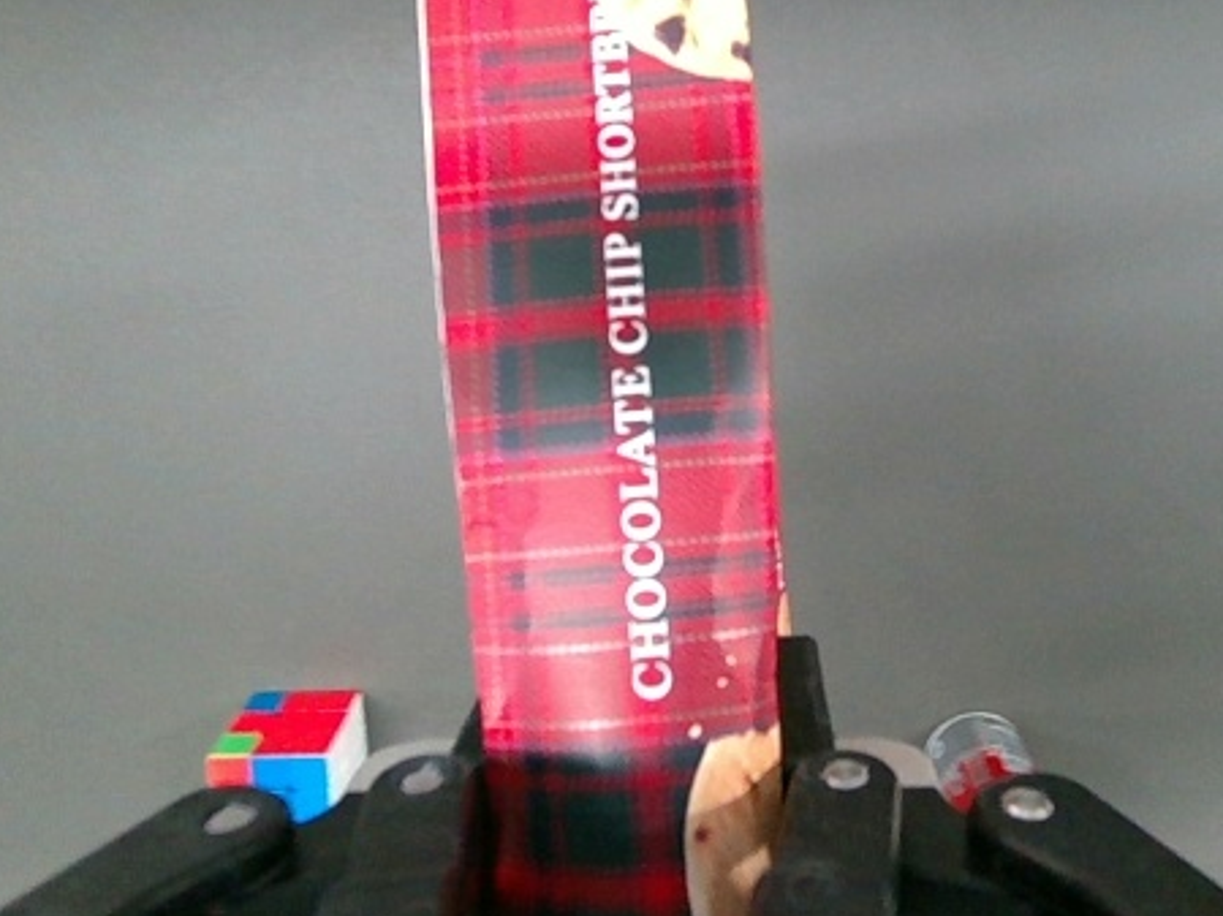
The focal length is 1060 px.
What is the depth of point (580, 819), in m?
0.110
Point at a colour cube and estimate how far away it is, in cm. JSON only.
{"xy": [294, 746], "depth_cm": 51.0}
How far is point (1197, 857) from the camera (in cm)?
58.5
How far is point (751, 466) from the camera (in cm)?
11.0
